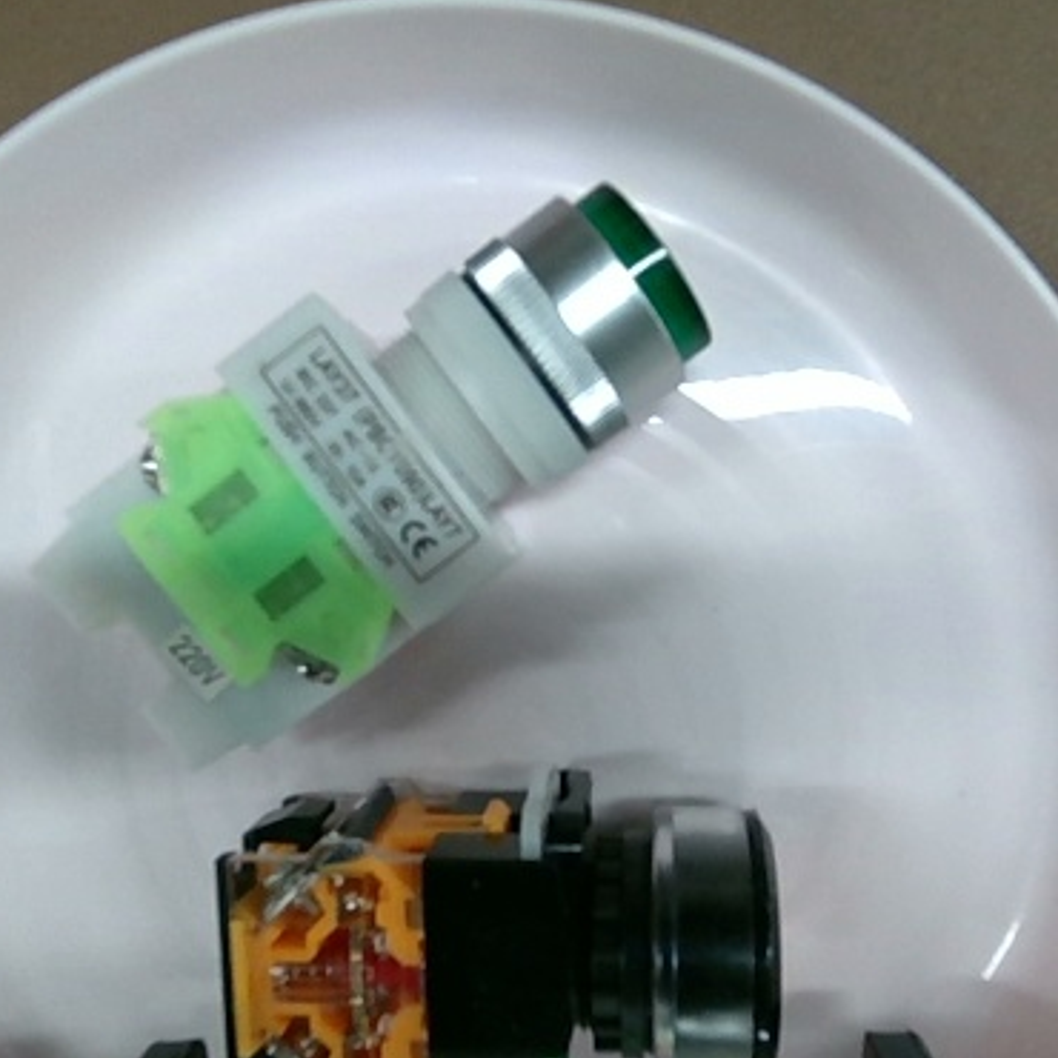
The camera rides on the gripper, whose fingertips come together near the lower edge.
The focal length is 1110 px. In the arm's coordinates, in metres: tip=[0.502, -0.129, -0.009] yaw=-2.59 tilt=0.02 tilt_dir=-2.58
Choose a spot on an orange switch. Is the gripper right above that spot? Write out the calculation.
Orange switch: at (504, 950)
Where the gripper would land: (536, 1056)
Error right in the picture ~ -0.002 m
Error up in the picture ~ 0.028 m
Picture right, in the arm's axes = (cos(yaw), sin(yaw)) = (cos(-2.59), sin(-2.59)) = (-0.852, -0.524)
Picture up, in the arm's axes = (-sin(yaw), cos(yaw)) = (0.524, -0.852)
Move = error right * picture right + error up * picture up = -0.002 * (-0.852, -0.524) + 0.028 * (0.524, -0.852) = (0.016, -0.023) m
New position = tip + move = (0.502, -0.129) + (0.016, -0.023) = (0.518, -0.152) m
Length of the move = sqrt(0.016**2 + (-0.023)**2) = 0.028 m
Lined up (within 0.02 m)? 0.028 >= 0.02, so no
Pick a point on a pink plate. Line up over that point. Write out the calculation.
Pink plate: at (976, 450)
Where the gripper would land: (536, 1056)
Error right in the picture ~ 0.061 m
Error up in the picture ~ 0.087 m
Picture right, in the arm's axes = (cos(yaw), sin(yaw)) = (cos(-2.59), sin(-2.59)) = (-0.852, -0.524)
Picture up, in the arm's axes = (-sin(yaw), cos(yaw)) = (0.524, -0.852)
Move = error right * picture right + error up * picture up = 0.061 * (-0.852, -0.524) + 0.087 * (0.524, -0.852) = (-0.006, -0.106) m
New position = tip + move = (0.502, -0.129) + (-0.006, -0.106) = (0.496, -0.235) m
Length of the move = sqrt((-0.006)**2 + (-0.106)**2) = 0.106 m
Lined up to begin with (within 0.02 m)? 0.106 >= 0.02, so no
